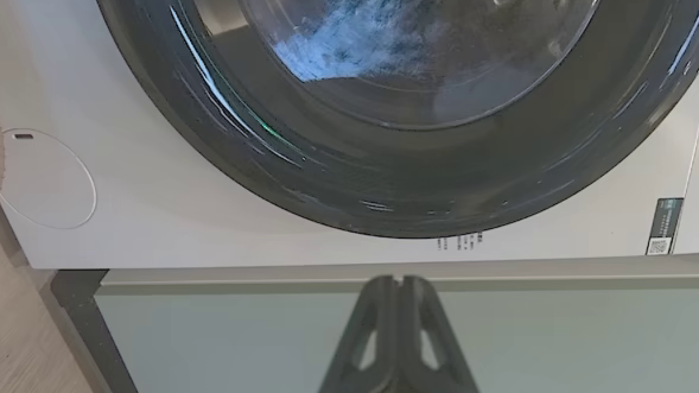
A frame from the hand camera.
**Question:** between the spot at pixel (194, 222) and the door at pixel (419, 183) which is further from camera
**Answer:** The spot at pixel (194, 222).

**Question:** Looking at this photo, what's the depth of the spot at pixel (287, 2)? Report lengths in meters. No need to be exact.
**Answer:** 0.49 m.

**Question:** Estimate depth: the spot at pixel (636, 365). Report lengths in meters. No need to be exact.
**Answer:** 0.63 m.

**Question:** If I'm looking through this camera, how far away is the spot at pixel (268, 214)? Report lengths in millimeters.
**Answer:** 587 mm.

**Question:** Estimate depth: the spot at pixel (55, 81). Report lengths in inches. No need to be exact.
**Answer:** 22 in.

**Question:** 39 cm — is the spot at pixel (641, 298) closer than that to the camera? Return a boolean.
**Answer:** False

